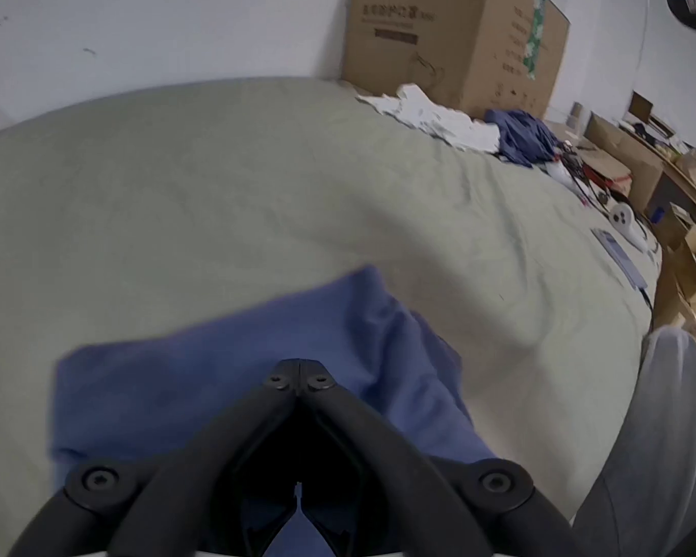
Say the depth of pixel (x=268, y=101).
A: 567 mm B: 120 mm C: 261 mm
A
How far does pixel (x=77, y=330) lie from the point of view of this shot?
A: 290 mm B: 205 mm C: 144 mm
C
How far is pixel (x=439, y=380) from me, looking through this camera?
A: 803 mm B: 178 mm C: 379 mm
B
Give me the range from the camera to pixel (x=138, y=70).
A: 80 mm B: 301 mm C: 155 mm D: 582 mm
D
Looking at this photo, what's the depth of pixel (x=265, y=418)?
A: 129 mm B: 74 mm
B
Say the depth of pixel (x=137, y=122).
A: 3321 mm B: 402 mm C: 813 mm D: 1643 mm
B
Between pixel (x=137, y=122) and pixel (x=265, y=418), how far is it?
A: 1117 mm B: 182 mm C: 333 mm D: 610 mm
D
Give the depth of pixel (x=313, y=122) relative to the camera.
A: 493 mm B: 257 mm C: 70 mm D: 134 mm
A
